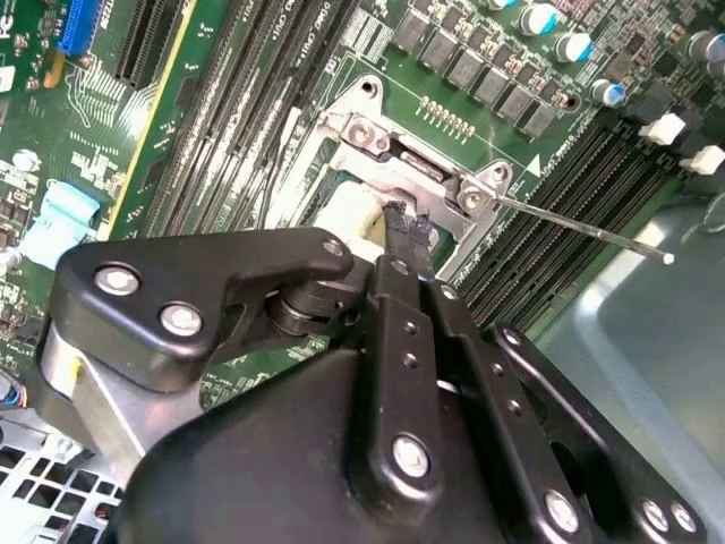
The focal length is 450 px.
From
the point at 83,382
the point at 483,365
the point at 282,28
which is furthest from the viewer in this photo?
the point at 282,28

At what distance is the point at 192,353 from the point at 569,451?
3.32 inches

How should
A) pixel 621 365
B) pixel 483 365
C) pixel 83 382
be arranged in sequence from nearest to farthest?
1. pixel 83 382
2. pixel 483 365
3. pixel 621 365

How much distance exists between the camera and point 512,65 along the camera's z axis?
0.145 m

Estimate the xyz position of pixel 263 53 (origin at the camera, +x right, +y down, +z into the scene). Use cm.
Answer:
(-3.1, -6.9, 14.2)

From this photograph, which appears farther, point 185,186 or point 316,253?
point 185,186

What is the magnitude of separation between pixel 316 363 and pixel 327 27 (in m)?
0.109

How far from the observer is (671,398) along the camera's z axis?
0.139 m

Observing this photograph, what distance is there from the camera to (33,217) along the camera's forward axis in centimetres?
16.9

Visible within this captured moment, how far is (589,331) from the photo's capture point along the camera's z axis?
7.07 inches

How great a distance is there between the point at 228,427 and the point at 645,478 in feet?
0.269

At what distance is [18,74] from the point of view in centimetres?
12.1

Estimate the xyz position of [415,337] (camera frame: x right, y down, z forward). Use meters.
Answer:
(0.011, 0.014, 0.091)

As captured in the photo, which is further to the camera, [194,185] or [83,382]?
[194,185]

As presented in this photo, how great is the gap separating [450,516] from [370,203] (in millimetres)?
113

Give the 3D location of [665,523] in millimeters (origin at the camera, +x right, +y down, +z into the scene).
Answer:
(54, 45, 79)

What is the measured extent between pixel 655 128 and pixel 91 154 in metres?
0.189

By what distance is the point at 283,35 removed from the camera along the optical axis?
140 millimetres

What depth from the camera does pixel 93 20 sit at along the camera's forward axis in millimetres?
137

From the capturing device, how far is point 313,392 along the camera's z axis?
0.242 feet

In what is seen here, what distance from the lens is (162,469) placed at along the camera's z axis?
0.051m

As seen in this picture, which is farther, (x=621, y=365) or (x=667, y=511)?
(x=621, y=365)

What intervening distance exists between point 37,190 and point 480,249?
16.9cm
